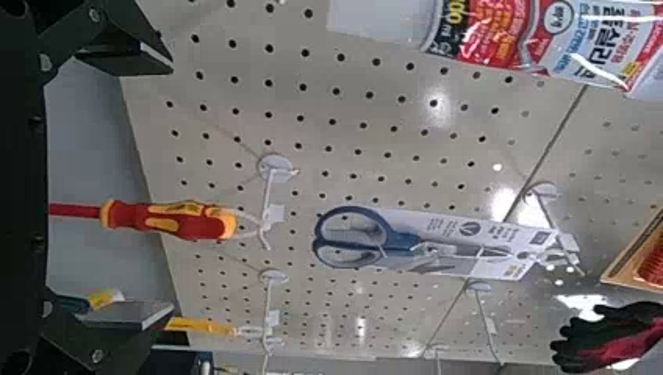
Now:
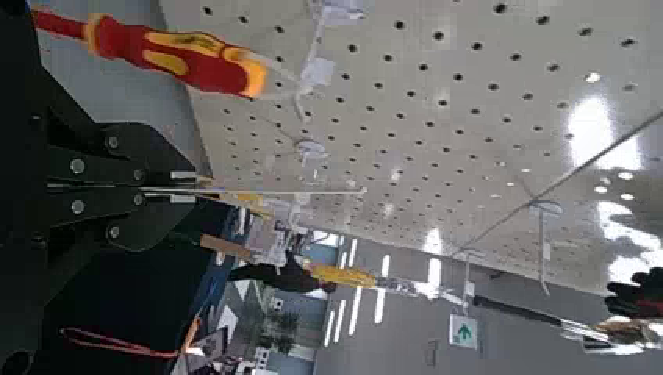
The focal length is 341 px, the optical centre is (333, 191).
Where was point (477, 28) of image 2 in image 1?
[377, 168]
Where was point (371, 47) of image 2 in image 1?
[308, 190]
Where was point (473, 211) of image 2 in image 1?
[423, 305]
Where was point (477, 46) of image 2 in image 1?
[381, 178]
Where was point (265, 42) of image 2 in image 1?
[229, 198]
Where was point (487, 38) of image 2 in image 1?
[385, 173]
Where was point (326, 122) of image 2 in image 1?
[284, 251]
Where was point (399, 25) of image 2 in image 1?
[325, 173]
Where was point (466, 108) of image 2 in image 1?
hidden
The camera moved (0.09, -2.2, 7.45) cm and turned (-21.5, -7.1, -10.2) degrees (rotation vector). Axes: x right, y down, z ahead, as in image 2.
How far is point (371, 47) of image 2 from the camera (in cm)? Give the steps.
Same point in image 1: (308, 190)
Lens distortion: small
With the camera's turn undone = (308, 190) rotated by (21.5, 7.1, 10.2) degrees = (363, 55)
Disparity in x = 363 − 371 = -8 px, too small to triangulate
Depth ≈ 26.0 cm
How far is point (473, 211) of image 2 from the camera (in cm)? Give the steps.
Same point in image 1: (423, 305)
Lens distortion: small
With the camera's turn undone = (423, 305) rotated by (21.5, 7.1, 10.2) degrees = (453, 193)
Disparity in x = 453 − 473 = -20 px
Pixels from centre = 453 − 333 = 120 px
Depth = (focal length × move right − pixels from centre × move ahead) / disparity = (341 × 0.09 − 120 × 7.45) / (-20) = (30.69 − 894) / (-20) = -863.31 / (-20) = 43.2 cm
